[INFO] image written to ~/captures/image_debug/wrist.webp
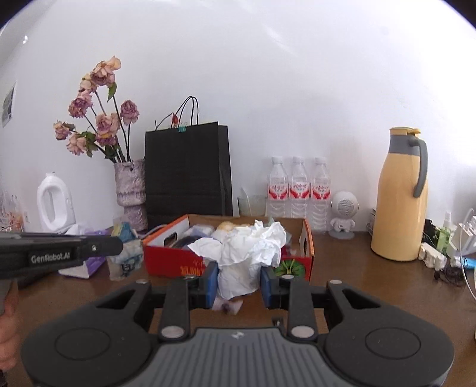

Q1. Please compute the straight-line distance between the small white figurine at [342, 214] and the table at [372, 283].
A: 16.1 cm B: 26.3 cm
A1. B

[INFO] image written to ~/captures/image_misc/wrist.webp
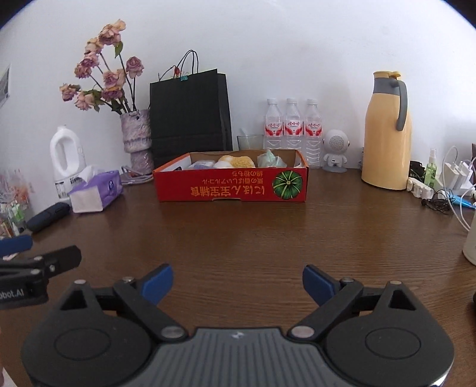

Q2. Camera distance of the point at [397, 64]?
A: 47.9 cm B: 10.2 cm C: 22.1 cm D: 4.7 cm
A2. A

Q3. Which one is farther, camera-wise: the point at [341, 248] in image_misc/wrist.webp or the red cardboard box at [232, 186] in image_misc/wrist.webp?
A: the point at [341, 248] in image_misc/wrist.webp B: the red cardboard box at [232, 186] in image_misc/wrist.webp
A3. B

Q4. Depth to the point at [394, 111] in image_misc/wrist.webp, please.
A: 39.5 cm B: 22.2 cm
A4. A

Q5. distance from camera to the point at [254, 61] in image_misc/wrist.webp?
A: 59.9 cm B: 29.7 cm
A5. A

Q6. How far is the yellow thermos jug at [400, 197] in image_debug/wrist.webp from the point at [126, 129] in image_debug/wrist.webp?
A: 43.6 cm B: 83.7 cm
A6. B

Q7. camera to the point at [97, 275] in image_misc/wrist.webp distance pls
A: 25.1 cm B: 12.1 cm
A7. A

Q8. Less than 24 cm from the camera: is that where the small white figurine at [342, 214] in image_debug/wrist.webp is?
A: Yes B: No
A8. B

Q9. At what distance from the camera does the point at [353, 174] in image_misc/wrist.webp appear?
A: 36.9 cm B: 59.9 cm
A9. B

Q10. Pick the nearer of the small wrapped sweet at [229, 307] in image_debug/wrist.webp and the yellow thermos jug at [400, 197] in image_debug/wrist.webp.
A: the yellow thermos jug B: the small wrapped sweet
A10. B

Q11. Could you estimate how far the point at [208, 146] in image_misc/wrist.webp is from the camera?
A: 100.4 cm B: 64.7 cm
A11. B

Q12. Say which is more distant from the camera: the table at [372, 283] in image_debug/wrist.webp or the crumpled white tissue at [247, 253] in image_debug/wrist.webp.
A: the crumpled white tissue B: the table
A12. B

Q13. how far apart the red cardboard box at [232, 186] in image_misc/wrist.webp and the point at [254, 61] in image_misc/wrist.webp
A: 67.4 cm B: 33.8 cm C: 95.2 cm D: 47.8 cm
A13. D

